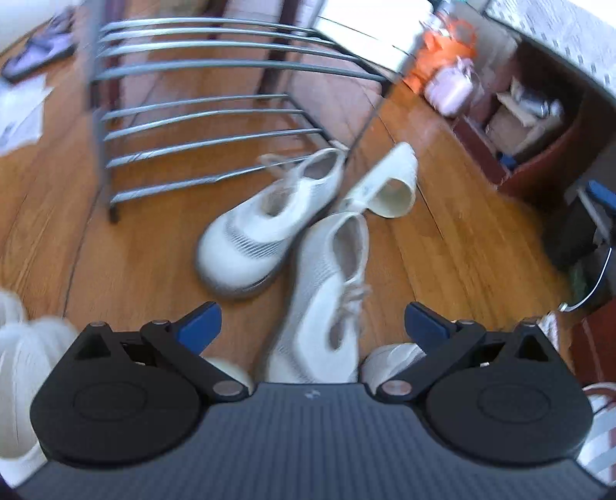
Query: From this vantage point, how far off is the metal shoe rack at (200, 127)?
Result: 46.8 centimeters
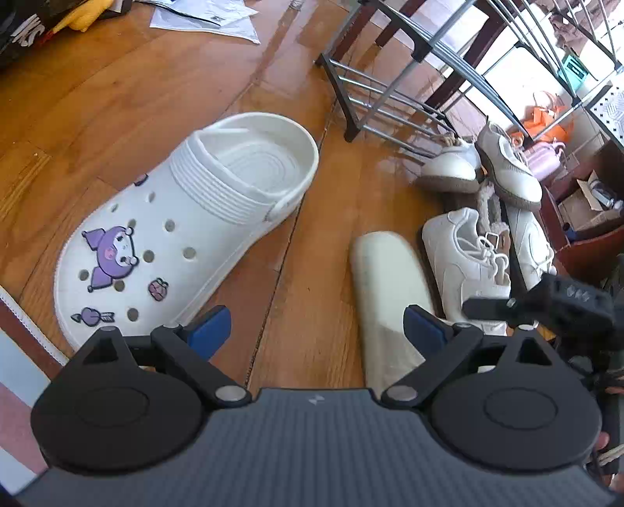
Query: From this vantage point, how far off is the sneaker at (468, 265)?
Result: 32.6 centimeters
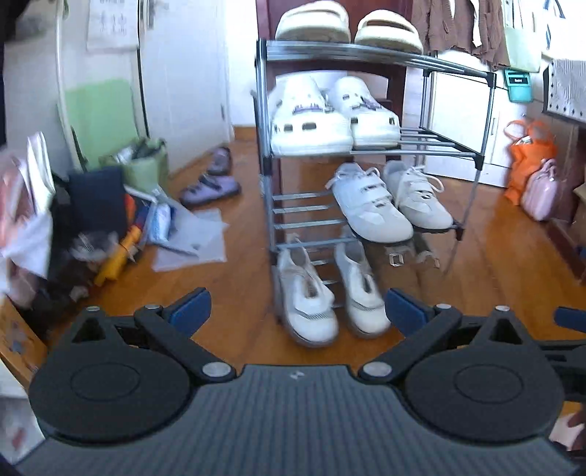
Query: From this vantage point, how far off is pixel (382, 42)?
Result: 34.1 centimeters
